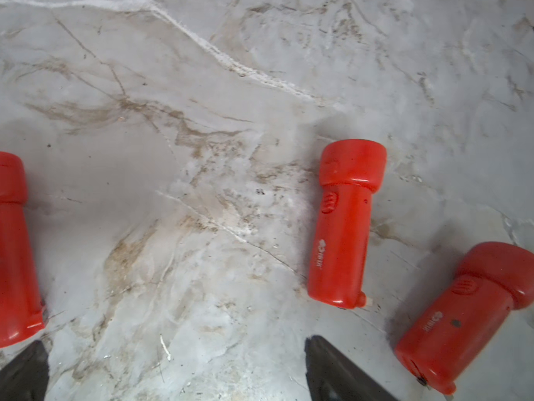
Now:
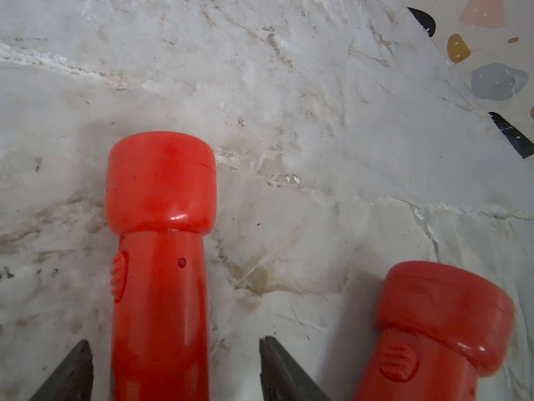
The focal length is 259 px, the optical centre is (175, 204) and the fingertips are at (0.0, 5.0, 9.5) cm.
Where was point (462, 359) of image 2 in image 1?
[508, 293]
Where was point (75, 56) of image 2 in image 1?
[299, 83]
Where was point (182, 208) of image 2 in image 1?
[368, 176]
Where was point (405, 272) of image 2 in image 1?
[485, 246]
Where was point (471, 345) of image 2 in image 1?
[516, 289]
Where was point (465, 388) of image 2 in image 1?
[505, 306]
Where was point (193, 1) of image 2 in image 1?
[372, 51]
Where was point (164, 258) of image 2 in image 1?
[356, 198]
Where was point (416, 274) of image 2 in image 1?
[492, 248]
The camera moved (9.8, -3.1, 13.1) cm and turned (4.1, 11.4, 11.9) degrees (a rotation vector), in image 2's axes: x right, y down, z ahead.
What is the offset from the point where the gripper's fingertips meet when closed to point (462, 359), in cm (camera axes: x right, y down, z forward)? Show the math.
Same point in image 1: (508, 293)
Lens distortion: small
With the camera's turn undone = (508, 293) rotated by (-4.1, -11.4, -11.9) degrees = (412, 241)
Shift in y = 241 − 359 = -118 px
Pixels from centre = 241 − 204 = 37 px
Depth = (focal length × move down − pixels from centre × move ahead) ÷ shift = (259 × (-3.1) − 37 × 13.1) ÷ (-118) = (-802.9 − 484.7) ÷ (-118) = -1287.6 ÷ (-118) = 10.9 cm
Right of the camera ≈ 12.2 cm
Down from the camera ≈ 6.1 cm
From the fingertips = (right, down, depth) − fingertips = (12.2, 6.1, 10.9) − (0.0, 5.0, 9.5) = (12.2, 1.1, 1.4) cm
Is that point where the fingertips would close? no
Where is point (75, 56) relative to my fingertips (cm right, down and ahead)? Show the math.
Same point in image 1: (299, 83)
Lens distortion: small
With the camera's turn undone = (299, 83) rotated by (-4.1, -11.4, -11.9) degrees = (215, 96)
Shift in x = 215 − 75 = 140 px
Pixels from centre = 215 − 175 = 40 px
Depth = (focal length × move right − pixels from centre × move ahead) ÷ shift = (259 × 9.8 − 40 × 13.1) ÷ 140 = (2538.2 − 524) ÷ 140 = 2014.2 ÷ 140 = 14.4 cm
Right of the camera ≈ -5.6 cm
Down from the camera ≈ -7.7 cm
From the fingertips = (right, down, depth) − fingertips = (-5.6, -7.7, 14.4) − (0.0, 5.0, 9.5) = (-5.6, -12.7, 4.9) cm
Is that point where the fingertips would close? no
